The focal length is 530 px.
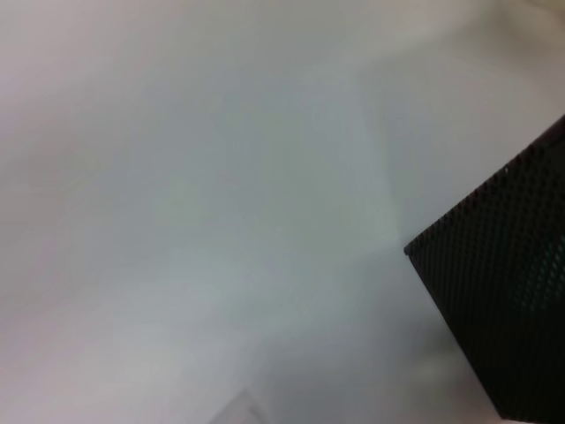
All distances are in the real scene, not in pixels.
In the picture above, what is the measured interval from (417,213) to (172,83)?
0.11 m

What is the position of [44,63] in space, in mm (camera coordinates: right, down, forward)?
(-99, -61, 219)

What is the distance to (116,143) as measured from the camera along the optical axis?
0.693 ft

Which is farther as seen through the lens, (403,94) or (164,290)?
(403,94)

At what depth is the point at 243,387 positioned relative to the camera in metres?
0.19

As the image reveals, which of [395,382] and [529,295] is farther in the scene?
[395,382]

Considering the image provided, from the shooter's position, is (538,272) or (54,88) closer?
(538,272)

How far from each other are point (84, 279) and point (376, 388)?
112mm

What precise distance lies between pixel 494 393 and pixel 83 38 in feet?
0.69

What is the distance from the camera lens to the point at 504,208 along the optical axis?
136mm

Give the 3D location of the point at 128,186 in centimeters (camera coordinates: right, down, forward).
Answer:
(-6.1, -1.0, 20.6)

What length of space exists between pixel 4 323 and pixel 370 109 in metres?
0.16

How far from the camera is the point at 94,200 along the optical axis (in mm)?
203

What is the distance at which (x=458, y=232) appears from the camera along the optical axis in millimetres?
163

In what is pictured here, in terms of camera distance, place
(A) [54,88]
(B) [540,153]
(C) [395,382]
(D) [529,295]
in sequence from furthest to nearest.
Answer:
1. (A) [54,88]
2. (C) [395,382]
3. (D) [529,295]
4. (B) [540,153]

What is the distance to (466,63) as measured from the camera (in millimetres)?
239

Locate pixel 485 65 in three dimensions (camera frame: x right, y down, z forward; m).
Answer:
(0.088, -0.065, 0.240)

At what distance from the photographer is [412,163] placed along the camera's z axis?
0.725 feet

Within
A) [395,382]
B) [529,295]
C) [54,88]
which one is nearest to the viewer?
[529,295]

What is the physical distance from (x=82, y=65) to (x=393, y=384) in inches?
6.86

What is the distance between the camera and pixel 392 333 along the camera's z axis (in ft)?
0.65

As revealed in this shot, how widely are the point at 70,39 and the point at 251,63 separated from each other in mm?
75

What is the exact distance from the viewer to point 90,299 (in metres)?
0.19
